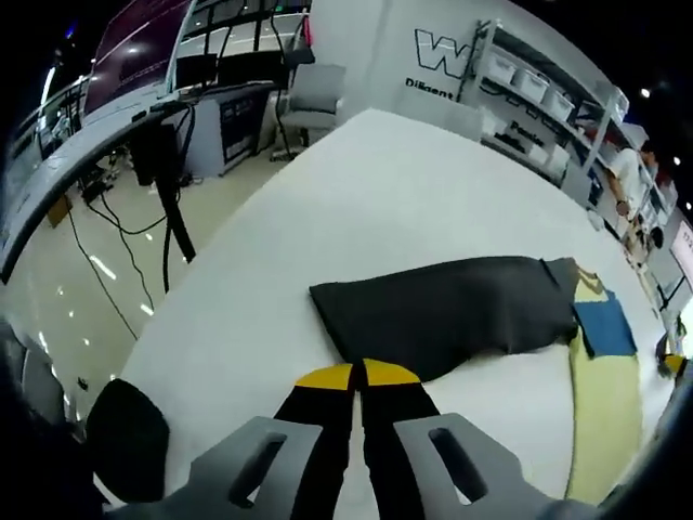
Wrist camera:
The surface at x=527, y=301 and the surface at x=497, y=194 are 30.1 centimetres apart.
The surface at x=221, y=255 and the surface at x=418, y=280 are 17.9 centimetres apart.
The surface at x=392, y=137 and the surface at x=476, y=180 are 23.8 centimetres apart.
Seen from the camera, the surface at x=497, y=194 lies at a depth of 40.1 centimetres.
